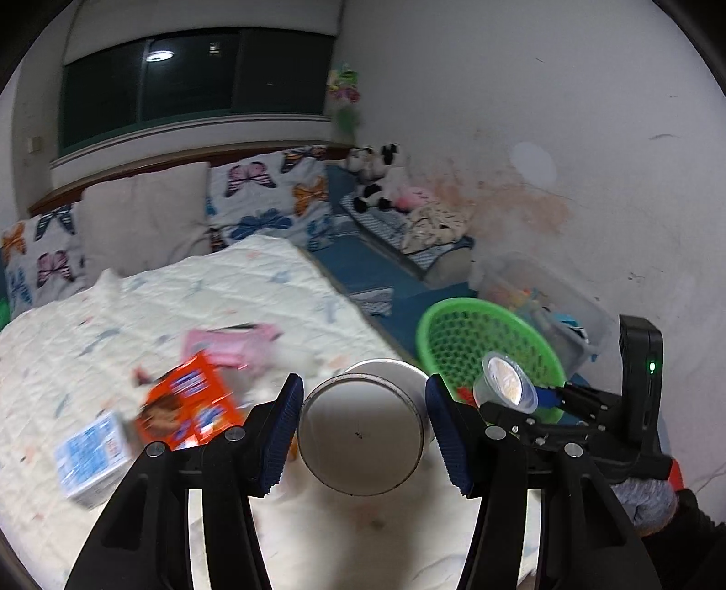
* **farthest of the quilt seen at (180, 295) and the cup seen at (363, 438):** The quilt.
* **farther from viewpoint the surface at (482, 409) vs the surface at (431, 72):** The surface at (431, 72).
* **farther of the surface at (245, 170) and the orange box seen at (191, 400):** The surface at (245, 170).
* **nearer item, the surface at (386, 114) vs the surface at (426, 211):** The surface at (426, 211).
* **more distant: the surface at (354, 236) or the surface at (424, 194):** The surface at (354, 236).
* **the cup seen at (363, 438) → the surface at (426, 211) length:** 113.7 cm.
